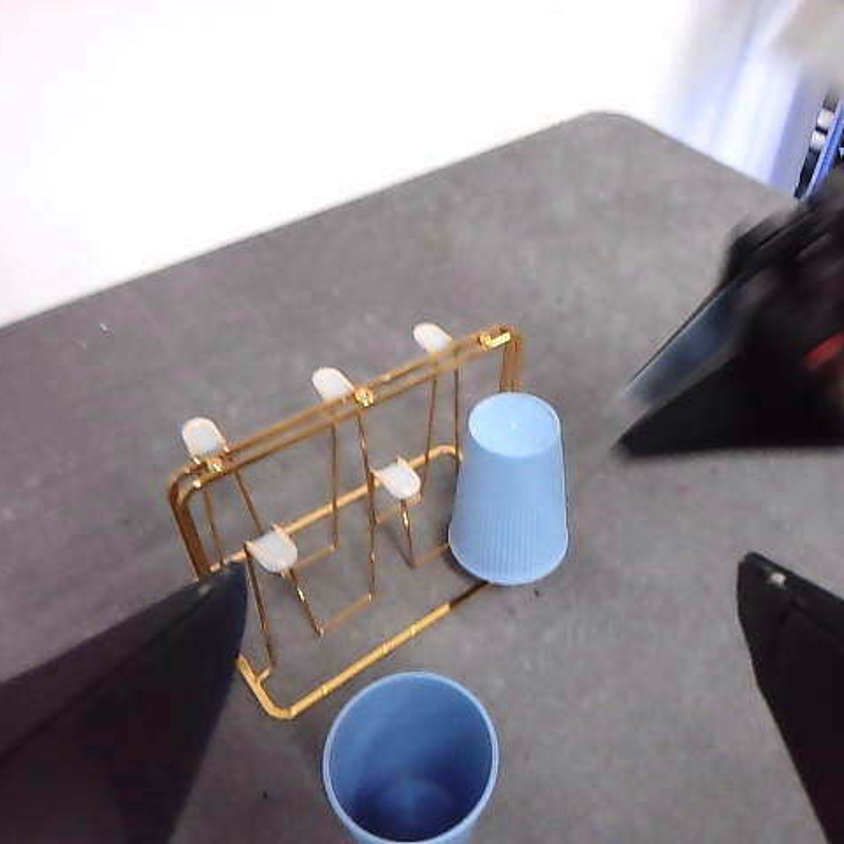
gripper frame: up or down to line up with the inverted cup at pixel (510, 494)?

down

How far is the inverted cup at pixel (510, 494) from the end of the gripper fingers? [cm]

~35.9 cm

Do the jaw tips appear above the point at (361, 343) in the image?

no

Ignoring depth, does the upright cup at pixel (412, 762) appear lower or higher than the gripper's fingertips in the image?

lower

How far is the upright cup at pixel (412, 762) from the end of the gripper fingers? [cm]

~37.3 cm

